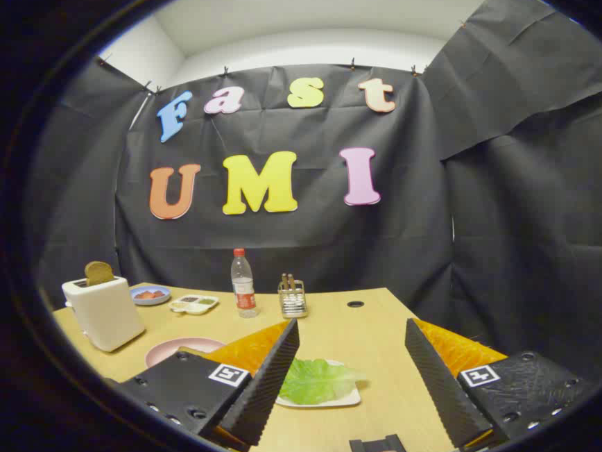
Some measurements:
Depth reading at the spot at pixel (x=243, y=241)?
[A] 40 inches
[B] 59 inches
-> A
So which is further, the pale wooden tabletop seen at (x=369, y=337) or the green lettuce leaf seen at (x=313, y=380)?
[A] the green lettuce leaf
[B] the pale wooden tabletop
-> B
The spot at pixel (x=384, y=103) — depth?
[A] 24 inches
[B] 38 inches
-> B
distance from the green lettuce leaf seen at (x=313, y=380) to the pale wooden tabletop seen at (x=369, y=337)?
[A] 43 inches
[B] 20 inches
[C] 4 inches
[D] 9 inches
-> D
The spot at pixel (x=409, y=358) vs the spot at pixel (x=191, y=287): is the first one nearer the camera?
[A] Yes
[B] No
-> A
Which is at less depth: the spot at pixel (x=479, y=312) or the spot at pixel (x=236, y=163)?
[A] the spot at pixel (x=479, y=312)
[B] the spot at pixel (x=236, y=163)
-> A
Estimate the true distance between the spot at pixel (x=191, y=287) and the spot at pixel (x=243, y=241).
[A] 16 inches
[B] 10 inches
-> A
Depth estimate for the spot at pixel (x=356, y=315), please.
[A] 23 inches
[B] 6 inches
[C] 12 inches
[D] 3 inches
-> A
